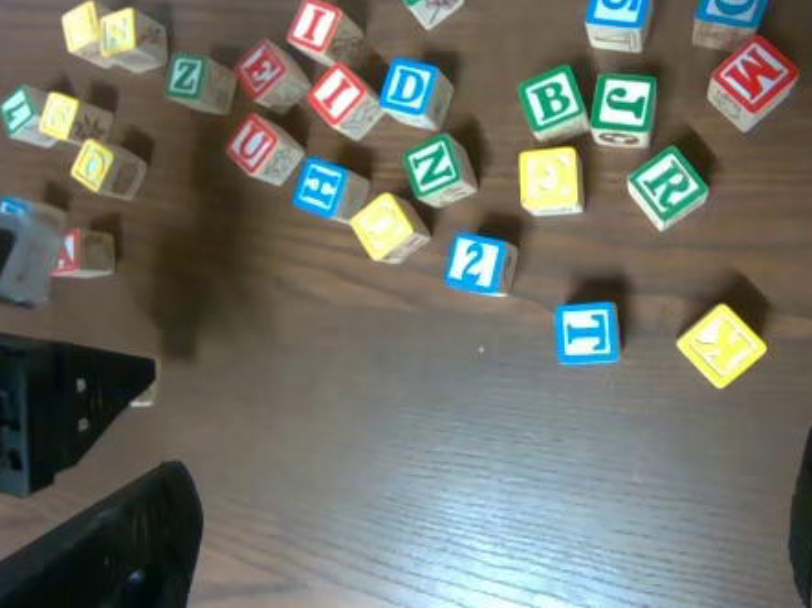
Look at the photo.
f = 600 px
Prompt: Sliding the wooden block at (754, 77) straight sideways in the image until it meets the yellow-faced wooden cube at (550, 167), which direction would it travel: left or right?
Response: Left.

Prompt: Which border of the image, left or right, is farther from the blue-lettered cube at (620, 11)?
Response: Left.

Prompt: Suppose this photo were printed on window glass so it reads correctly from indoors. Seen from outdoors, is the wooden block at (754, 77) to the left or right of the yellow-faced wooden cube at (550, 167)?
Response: Left.

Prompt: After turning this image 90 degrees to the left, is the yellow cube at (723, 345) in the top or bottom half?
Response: Top.

